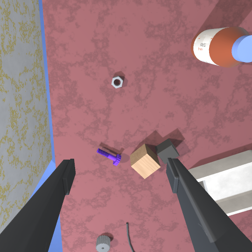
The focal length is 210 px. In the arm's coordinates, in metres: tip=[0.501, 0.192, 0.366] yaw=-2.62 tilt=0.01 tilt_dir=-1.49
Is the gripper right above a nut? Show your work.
Nut: pixel (114, 84)
Where the gripper would land: (119, 81)
Gap right in the picture: about -0.010 m
Gap up in the picture: about -0.005 m
Picture right, in the arm's axes = (cos(yaw), sin(yaw)) = (cos(-2.62), sin(-2.62)) = (-0.867, -0.498)
Picture up, in the arm's axes = (-sin(yaw), cos(yaw)) = (0.498, -0.867)
Move = gap right * picture right + gap up * picture up = -0.010 * (-0.867, -0.498) + (-0.005) * (0.498, -0.867) = (0.006, 0.009) m
Target = tip + move = (0.501, 0.192) + (0.006, 0.009) = (0.507, 0.201) m
Length of the move = sqrt(0.006^2 + 0.009^2) = 0.011 m
Lined up (within 0.02 m)? 0.011 < 0.02, so yes
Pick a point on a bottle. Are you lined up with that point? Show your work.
Bottle: pixel (226, 46)
Where the gripper would land: (119, 81)
Gap right in the picture: about 0.135 m
Gap up in the picture: about 0.064 m
Picture right, in the arm's axes = (cos(yaw), sin(yaw)) = (cos(-2.62), sin(-2.62)) = (-0.867, -0.498)
Picture up, in the arm's axes = (-sin(yaw), cos(yaw)) = (0.498, -0.867)
Move = gap right * picture right + gap up * picture up = 0.135 * (-0.867, -0.498) + 0.064 * (0.498, -0.867) = (-0.085, -0.123) m
Target = tip + move = (0.501, 0.192) + (-0.085, -0.123) = (0.416, 0.069) m
Length of the move = sqrt((-0.085)^2 + (-0.123)^2) = 0.150 m
Lined up (within 0.02 m)? 0.150 >= 0.02, so no
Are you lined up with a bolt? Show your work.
Bolt: pixel (110, 156)
Where the gripper would land: (119, 81)
Gap right in the picture: about -0.020 m
Gap up in the picture: about -0.152 m
Picture right, in the arm's axes = (cos(yaw), sin(yaw)) = (cos(-2.62), sin(-2.62)) = (-0.867, -0.498)
Picture up, in the arm's axes = (-sin(yaw), cos(yaw)) = (0.498, -0.867)
Move = gap right * picture right + gap up * picture up = -0.020 * (-0.867, -0.498) + (-0.152) * (0.498, -0.867) = (-0.058, 0.142) m
Target = tip + move = (0.501, 0.192) + (-0.058, 0.142) = (0.443, 0.334) m
Length of the move = sqrt((-0.058)^2 + 0.142^2) = 0.153 m
Lined up (within 0.02 m)? 0.153 >= 0.02, so no
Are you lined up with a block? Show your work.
Block: pixel (144, 161)
Where the gripper would land: (119, 81)
Gap right in the picture: about 0.048 m
Gap up in the picture: about -0.149 m
Picture right, in the arm's axes = (cos(yaw), sin(yaw)) = (cos(-2.62), sin(-2.62)) = (-0.867, -0.498)
Picture up, in the arm's axes = (-sin(yaw), cos(yaw)) = (0.498, -0.867)
Move = gap right * picture right + gap up * picture up = 0.048 * (-0.867, -0.498) + (-0.149) * (0.498, -0.867) = (-0.116, 0.105) m
Target = tip + move = (0.501, 0.192) + (-0.116, 0.105) = (0.385, 0.297) m
Length of the move = sqrt((-0.116)^2 + 0.105^2) = 0.156 m
Lined up (within 0.02 m)? 0.156 >= 0.02, so no
